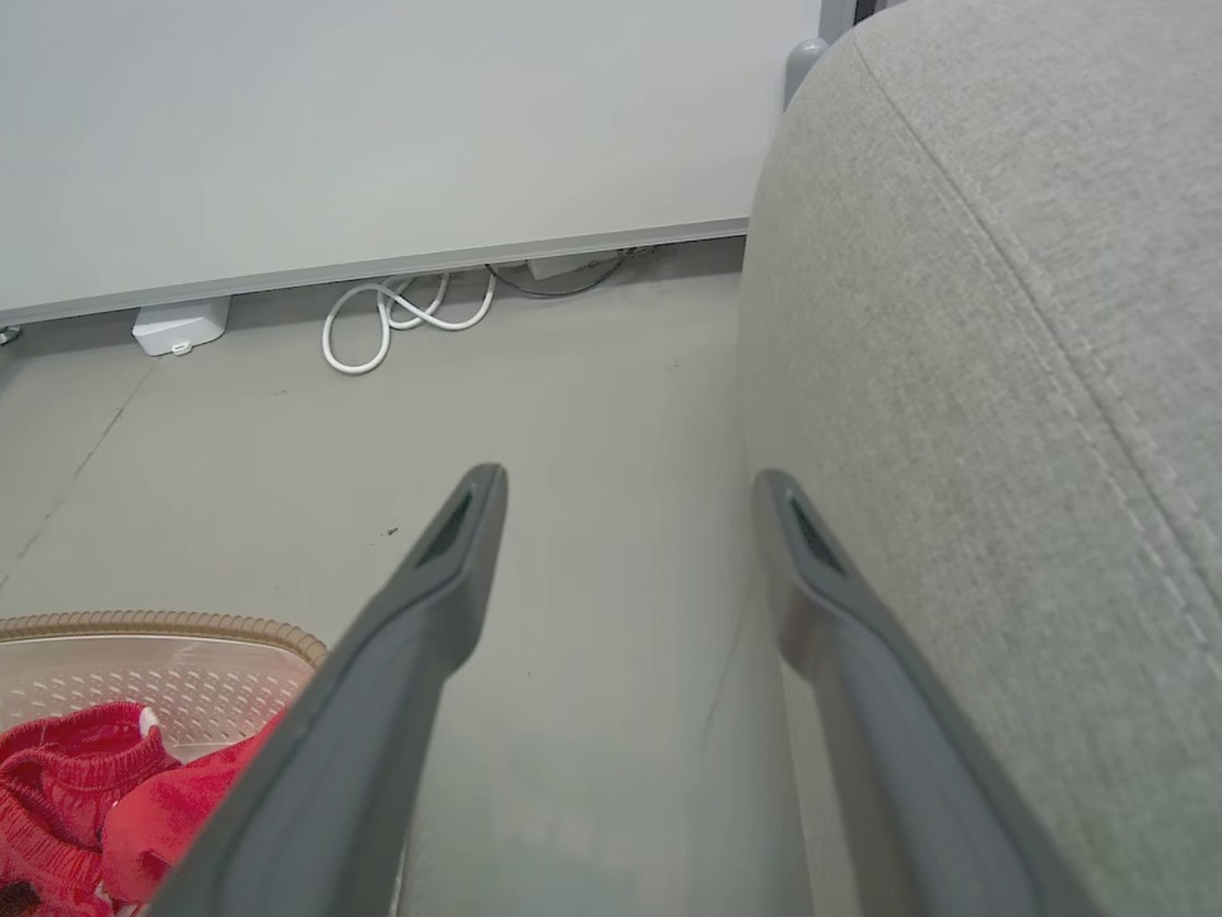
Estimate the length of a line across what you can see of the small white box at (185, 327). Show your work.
Physical span: about 10.1 cm
Edge pixels: (133, 334), (226, 322)
Apparent span = sqrt((226 - 133)^2 + (334 - 322)^2) = 94 px
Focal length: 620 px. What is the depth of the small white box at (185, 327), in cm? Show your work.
Distance = focal length * physical span / apparent span = 620 * 10.1 / 94 = 66.6 cm
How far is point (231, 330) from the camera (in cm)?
73.1
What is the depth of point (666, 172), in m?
0.60
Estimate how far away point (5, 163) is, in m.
0.55
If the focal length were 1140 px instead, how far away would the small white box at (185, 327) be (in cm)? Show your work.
Distance = focal length * physical span / apparent span = 1140 * 10.1 / 94 = 122.5 cm
